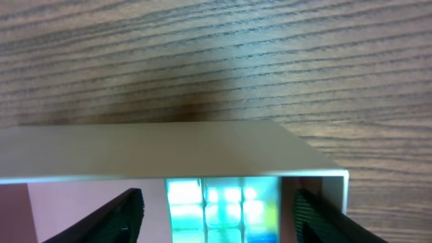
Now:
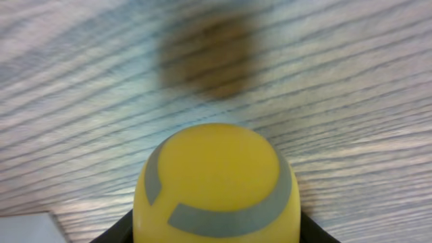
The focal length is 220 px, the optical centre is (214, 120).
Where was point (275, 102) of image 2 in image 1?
out of view
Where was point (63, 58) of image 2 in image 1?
out of view
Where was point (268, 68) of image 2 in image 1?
out of view
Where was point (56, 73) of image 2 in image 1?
out of view
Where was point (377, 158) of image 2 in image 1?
out of view
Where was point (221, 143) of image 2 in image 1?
out of view
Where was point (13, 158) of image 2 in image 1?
[320, 60]
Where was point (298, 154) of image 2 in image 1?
out of view
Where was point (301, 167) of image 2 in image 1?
out of view
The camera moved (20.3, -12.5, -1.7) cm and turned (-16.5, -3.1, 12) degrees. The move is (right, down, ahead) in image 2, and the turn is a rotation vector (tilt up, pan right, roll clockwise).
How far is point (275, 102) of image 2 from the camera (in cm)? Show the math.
In image 1: out of view, so can't triangulate
Estimated depth ~ 13.2 cm
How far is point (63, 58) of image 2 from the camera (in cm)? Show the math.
In image 1: out of view, so can't triangulate
Estimated depth ~ 11.8 cm
